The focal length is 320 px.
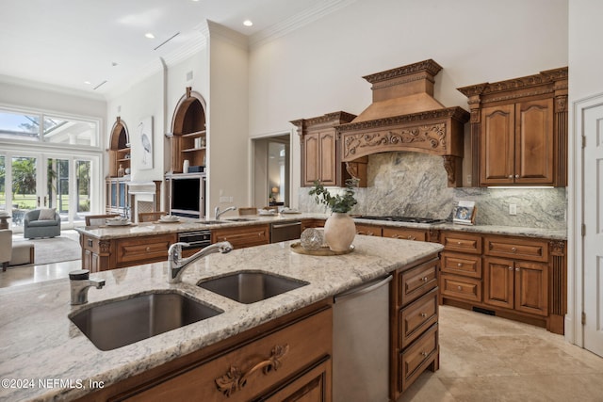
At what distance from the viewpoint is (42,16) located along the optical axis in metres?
5.83

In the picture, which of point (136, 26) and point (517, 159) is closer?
point (517, 159)

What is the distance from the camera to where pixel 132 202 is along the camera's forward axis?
8859 mm

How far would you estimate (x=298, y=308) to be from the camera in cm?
121

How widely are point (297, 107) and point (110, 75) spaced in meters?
6.04

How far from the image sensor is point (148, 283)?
56.1 inches

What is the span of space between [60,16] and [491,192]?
25.2 ft

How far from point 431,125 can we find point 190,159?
18.9ft

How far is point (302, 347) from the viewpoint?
4.12 feet

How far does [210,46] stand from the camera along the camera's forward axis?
621 cm

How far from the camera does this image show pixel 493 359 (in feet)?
8.64

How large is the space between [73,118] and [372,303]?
1171 cm

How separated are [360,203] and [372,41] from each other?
2.60m

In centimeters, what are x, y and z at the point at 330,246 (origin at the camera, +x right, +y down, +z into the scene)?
(19, 30, 211)

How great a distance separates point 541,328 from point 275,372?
131 inches

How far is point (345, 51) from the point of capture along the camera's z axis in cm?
549

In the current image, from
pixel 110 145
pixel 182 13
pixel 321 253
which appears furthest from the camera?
pixel 110 145

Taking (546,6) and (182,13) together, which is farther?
(182,13)

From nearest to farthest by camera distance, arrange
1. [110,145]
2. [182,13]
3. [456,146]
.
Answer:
[456,146] < [182,13] < [110,145]

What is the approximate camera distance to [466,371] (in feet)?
8.04

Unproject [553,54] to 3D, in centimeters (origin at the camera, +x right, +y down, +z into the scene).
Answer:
(278, -162, 355)

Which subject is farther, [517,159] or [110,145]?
[110,145]

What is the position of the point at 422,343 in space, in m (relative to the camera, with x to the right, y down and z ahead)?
(0.82, 0.96, 2.17)
